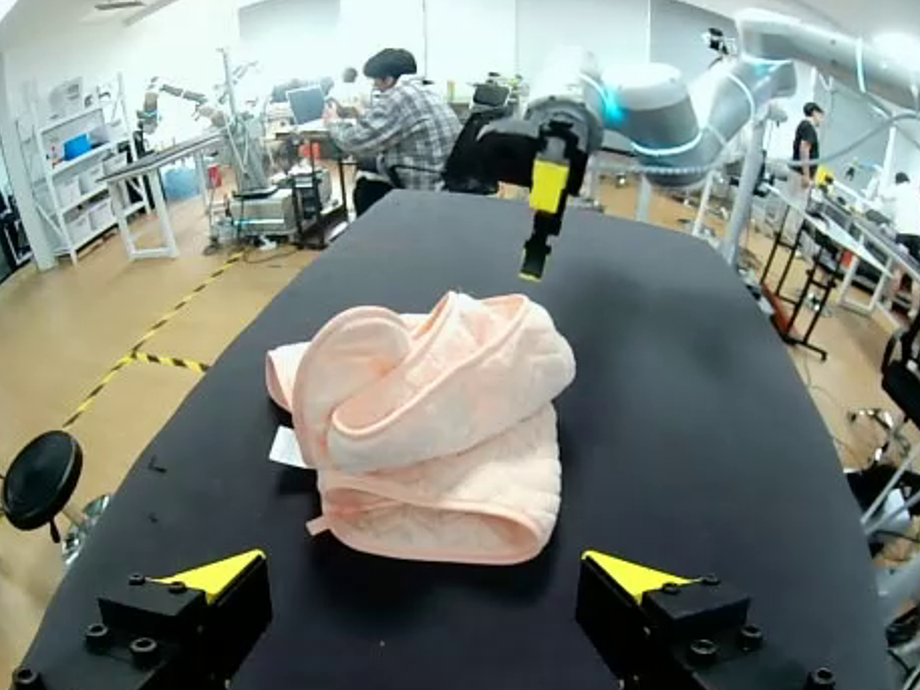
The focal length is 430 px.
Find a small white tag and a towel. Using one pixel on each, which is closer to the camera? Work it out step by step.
Small white tag: at (286, 451), depth ≈ 31.4 cm
Towel: at (425, 421), depth ≈ 23.5 cm
Depths: 23.5 < 31.4
Answer: towel
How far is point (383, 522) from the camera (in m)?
0.257
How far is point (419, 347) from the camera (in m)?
0.251
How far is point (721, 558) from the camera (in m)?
0.241
